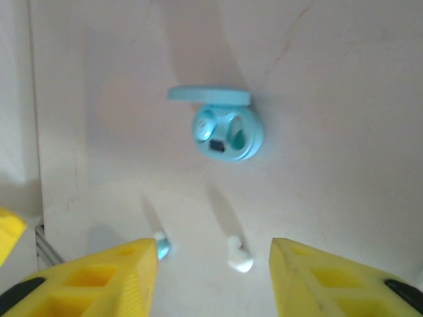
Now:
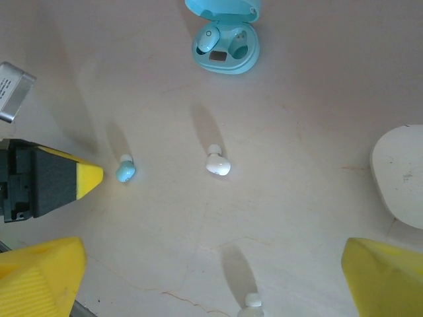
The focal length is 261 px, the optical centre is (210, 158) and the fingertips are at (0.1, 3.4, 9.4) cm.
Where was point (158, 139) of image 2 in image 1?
[183, 219]
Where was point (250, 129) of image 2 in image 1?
[267, 219]
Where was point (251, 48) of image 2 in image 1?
[249, 138]
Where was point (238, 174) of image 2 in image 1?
[261, 268]
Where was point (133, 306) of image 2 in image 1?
out of view
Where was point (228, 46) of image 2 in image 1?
[226, 133]
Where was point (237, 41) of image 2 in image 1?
[235, 124]
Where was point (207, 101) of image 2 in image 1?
[220, 183]
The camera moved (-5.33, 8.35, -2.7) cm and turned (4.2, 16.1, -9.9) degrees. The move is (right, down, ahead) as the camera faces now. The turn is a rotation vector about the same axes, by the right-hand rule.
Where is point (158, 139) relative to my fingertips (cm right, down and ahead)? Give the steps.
Same point in image 1: (183, 219)
Lens distortion: small
Corrected for the turn = (183, 219) rotated by (-4.2, -16.1, 9.9) degrees = (90, 232)
Disparity in y = 232 − 139 = 93 px
Pixels from centre = 232 − 158 = 74 px
Depth = (focal length × move down − pixels from centre × move ahead) ÷ disparity = (261 × 8.35 − 74 × (-2.7)) ÷ 93 = (2179.35 − (-199.8)) ÷ 93 = 2379.15 ÷ 93 = 25.6 cm
Right of the camera = (x − centre x) × depth ÷ focal length = (158 − 210) × 25.6 ÷ 261 = -5.1 cm
Down from the camera = (y − centre y) × depth ÷ focal length = (139 − 158) × 25.6 ÷ 261 = -1.9 cm
From the fingertips = (right, down, depth) − fingertips = (-5.1, -1.9, 25.6) − (0.1, 3.4, 9.4) = (-5.2, -5.3, 16.2) cm
Between the fingers? no
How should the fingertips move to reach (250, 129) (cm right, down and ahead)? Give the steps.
Same point in image 1: (267, 219)
Lens distortion: small
Corrected for the turn = (267, 219) rotated by (-4.2, -16.1, 9.9) degrees = (180, 241)
Disparity in y = 241 − 129 = 112 px
Pixels from centre = 241 − 158 = 83 px
Depth = (focal length × move down − pixels from centre × move ahead) ÷ disparity = (261 × 8.35 − 83 × (-2.7)) ÷ 112 = (2179.35 − (-224.1)) ÷ 112 = 2403.45 ÷ 112 = 21.5 cm
Right of the camera = (x − centre x) × depth ÷ focal length = (250 − 210) × 21.5 ÷ 261 = 3.3 cm
Down from the camera = (y − centre y) × depth ÷ focal length = (129 − 158) × 21.5 ÷ 261 = -2.4 cm
From the fingertips = (right, down, depth) − fingertips = (3.3, -2.4, 21.5) − (0.1, 3.4, 9.4) = (3.2, -5.8, 12.1) cm
Between the fingers? no
